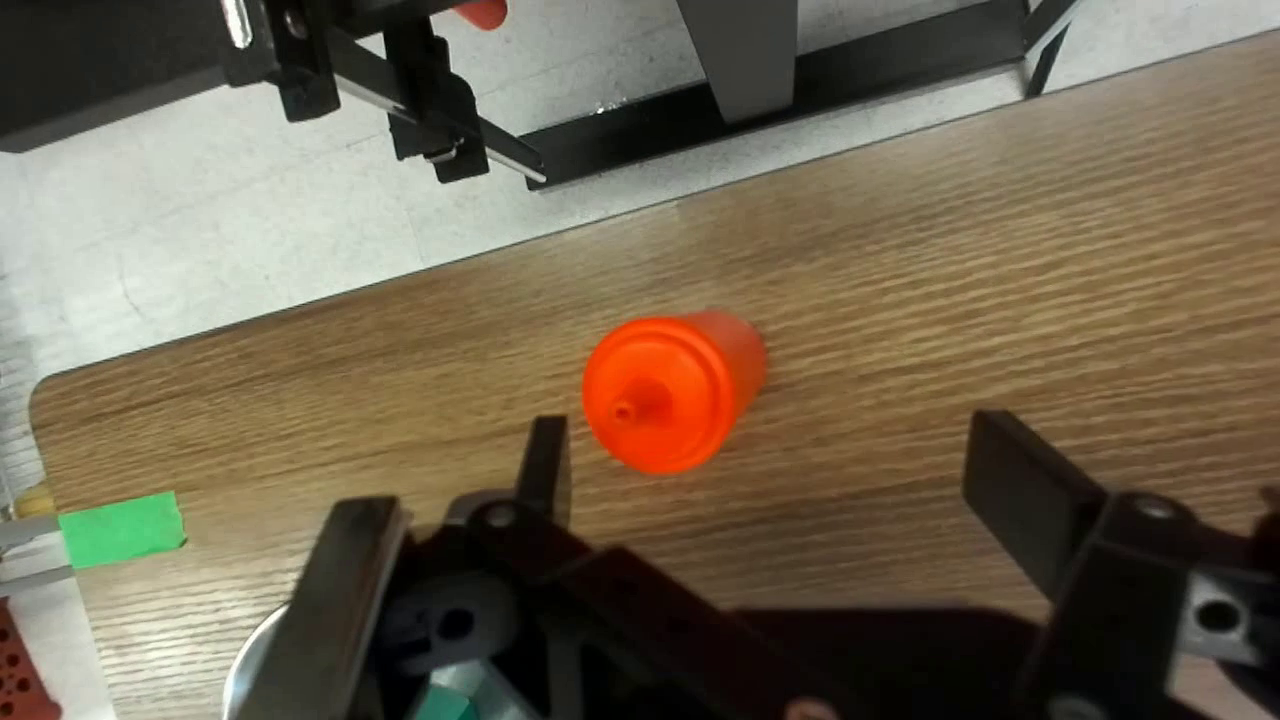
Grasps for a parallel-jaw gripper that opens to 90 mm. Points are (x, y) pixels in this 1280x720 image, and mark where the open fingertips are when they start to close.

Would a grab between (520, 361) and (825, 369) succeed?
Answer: Yes

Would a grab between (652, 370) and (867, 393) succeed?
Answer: No

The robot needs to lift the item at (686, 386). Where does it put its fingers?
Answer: [[581, 313], [758, 451]]

